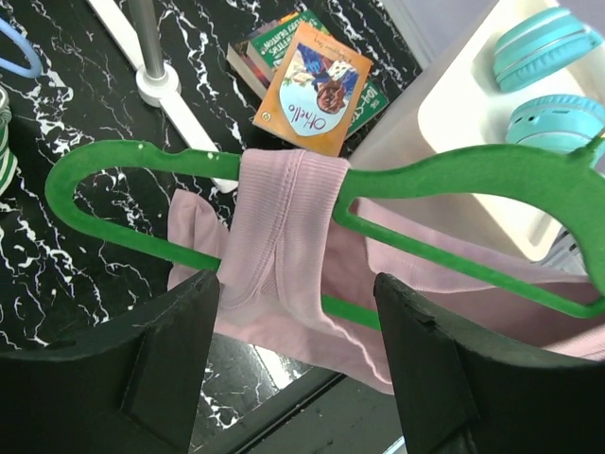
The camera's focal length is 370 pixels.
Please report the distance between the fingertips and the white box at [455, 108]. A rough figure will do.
30 centimeters.
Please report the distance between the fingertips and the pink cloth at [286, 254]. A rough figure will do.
2 centimeters.
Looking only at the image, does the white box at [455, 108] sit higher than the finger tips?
Yes.
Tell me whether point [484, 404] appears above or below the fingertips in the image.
Below.
